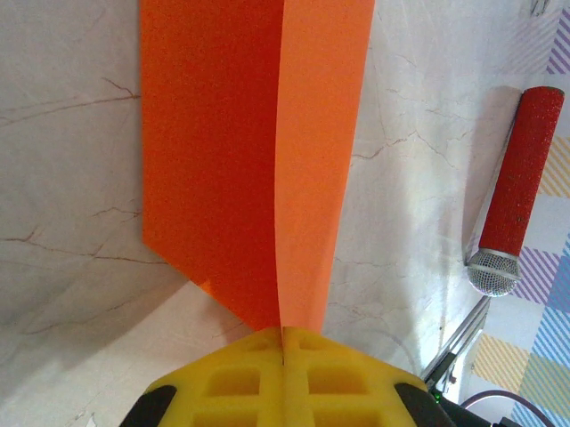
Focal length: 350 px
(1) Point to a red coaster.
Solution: I'd need a view that shows the red coaster, and this one doesn't.
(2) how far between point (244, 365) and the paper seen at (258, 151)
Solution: 4.5 centimeters
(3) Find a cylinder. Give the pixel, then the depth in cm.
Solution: (517, 178), 37.4 centimeters
